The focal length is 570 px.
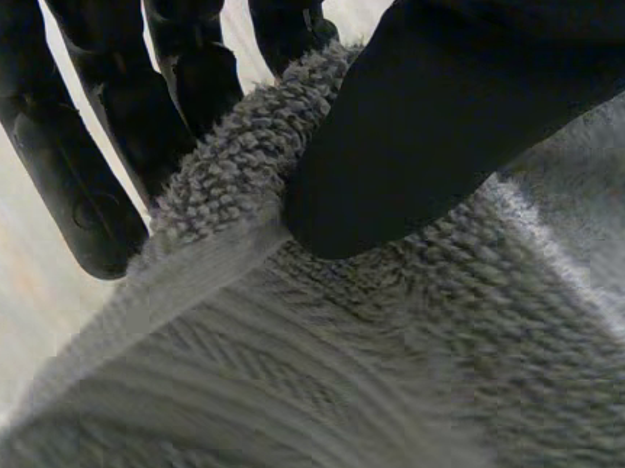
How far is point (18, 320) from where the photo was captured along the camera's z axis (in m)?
0.483

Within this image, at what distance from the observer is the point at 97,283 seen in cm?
50.5

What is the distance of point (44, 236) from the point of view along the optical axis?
500mm

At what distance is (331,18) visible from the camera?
599 mm
